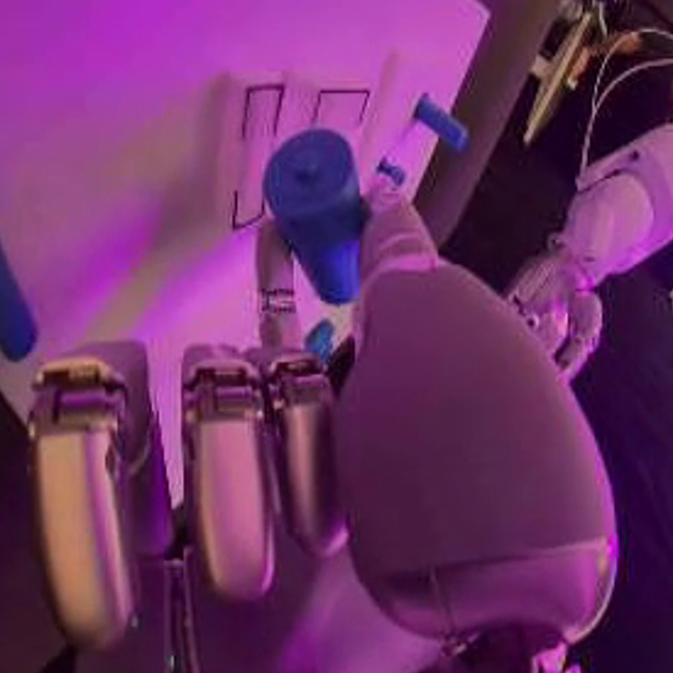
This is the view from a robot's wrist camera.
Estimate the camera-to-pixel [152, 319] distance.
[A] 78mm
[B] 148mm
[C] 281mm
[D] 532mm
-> B
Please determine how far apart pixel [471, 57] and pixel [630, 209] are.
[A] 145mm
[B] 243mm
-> B
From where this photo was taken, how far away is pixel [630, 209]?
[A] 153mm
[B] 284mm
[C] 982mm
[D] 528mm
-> B
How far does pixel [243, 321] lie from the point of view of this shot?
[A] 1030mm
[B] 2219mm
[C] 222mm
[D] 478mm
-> C
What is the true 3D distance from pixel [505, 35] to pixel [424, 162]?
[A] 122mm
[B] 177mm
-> B
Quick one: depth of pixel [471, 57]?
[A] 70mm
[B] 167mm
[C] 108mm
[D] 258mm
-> D
